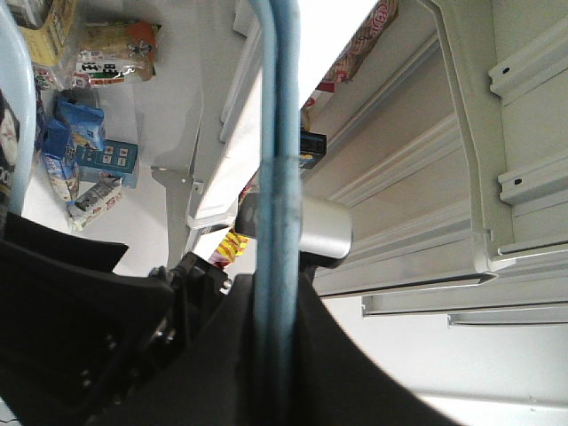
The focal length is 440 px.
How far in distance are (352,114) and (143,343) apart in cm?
73.9

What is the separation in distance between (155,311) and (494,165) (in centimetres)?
40.9

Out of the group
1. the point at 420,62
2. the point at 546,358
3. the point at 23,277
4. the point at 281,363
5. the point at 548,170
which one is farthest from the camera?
the point at 546,358

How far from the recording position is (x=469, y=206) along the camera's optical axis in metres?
0.486

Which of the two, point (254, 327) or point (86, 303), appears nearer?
point (254, 327)

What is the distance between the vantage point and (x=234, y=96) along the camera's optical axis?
0.287m

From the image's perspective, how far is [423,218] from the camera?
57.7 centimetres

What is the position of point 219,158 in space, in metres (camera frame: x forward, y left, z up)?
(0.268, 0.033, 0.022)

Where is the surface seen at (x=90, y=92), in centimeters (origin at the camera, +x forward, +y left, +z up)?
(88.2, 37.0, 20.3)

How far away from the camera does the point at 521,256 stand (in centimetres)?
41.2

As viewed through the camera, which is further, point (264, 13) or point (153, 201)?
point (153, 201)

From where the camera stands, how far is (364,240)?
0.744 m

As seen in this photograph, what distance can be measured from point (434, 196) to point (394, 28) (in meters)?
0.245

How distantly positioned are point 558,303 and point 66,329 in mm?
749

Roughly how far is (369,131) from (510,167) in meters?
0.391

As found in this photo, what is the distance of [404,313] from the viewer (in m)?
1.105

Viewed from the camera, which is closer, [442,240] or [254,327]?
[254,327]

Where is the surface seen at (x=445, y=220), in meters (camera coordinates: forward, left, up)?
(0.534, -0.210, -0.033)

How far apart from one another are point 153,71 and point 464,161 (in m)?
0.535

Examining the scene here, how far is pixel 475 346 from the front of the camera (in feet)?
4.822

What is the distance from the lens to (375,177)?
730mm

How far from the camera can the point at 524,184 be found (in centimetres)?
42.6

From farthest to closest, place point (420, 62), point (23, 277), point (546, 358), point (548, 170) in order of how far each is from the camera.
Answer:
point (546, 358) → point (420, 62) → point (548, 170) → point (23, 277)
